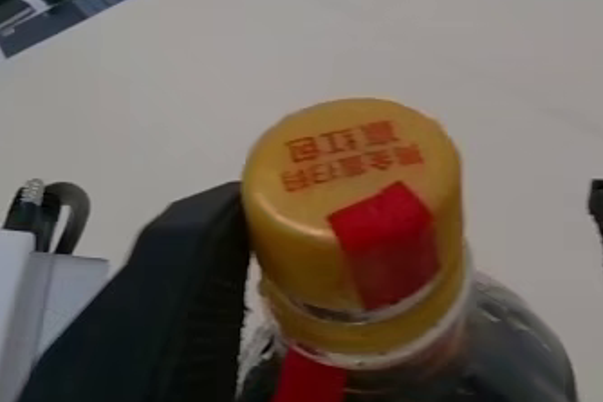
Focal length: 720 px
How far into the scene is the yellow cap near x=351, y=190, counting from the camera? 83 millimetres
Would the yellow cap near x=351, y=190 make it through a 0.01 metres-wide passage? no
